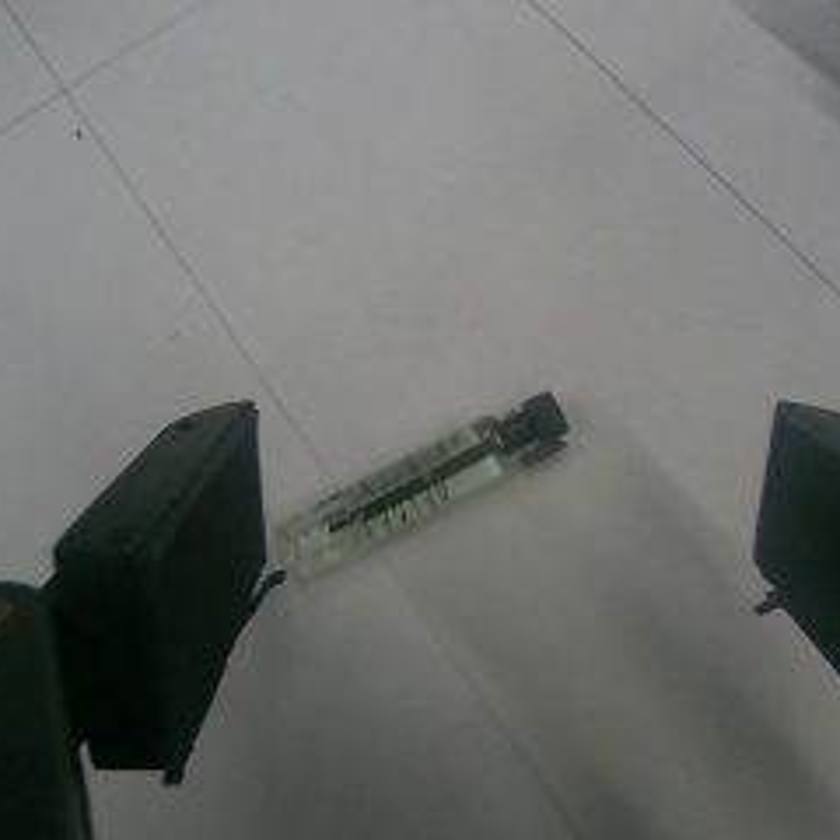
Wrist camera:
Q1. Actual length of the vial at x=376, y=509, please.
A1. 0.054 meters

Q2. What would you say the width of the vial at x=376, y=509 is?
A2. 0.011 meters

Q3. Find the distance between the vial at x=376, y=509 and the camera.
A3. 0.129 meters

